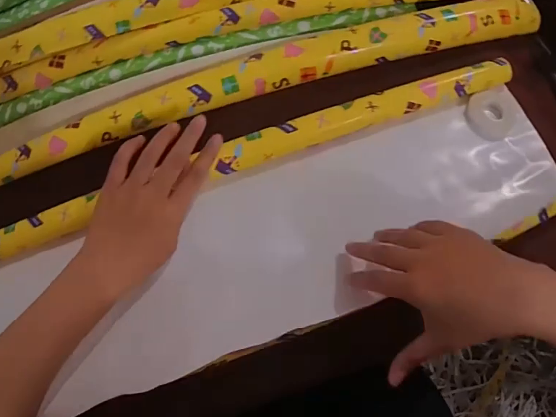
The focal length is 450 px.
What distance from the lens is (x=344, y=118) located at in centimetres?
42.1

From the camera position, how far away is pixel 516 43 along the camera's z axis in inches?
19.23

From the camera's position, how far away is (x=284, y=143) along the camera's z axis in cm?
41.5

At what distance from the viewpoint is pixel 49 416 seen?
1.056 feet

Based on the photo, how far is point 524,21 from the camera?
45.4 cm

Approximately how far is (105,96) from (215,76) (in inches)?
4.44

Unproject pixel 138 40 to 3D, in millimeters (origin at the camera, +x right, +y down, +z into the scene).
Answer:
(-148, -182, 438)

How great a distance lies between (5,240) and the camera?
1.253 ft

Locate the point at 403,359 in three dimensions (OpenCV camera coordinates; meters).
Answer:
(0.095, 0.112, 0.310)

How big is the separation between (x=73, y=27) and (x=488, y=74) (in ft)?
1.48

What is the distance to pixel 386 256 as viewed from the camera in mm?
337

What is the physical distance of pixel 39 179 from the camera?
0.50 m

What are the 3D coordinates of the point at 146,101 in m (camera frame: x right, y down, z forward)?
(-0.128, -0.106, 0.416)

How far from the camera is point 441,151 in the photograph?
0.42 m

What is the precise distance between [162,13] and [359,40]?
20.8 cm
